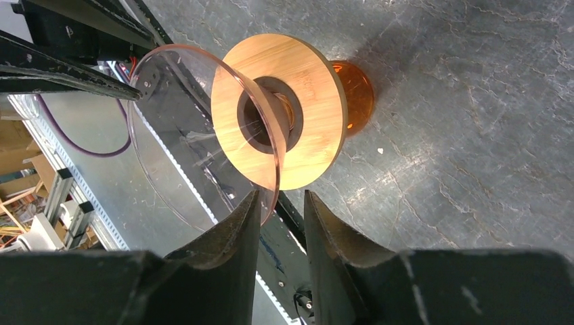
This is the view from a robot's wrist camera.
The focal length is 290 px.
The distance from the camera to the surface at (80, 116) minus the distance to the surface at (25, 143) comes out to -1.78 m.
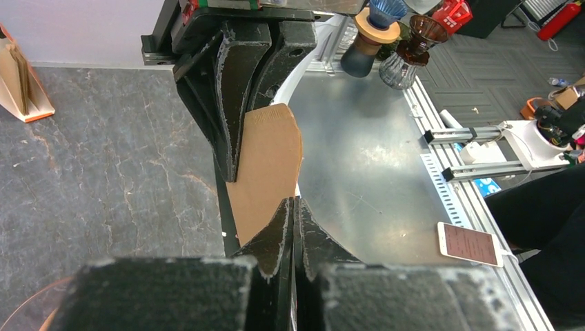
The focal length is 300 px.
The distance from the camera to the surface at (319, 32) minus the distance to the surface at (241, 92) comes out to 0.59 m.
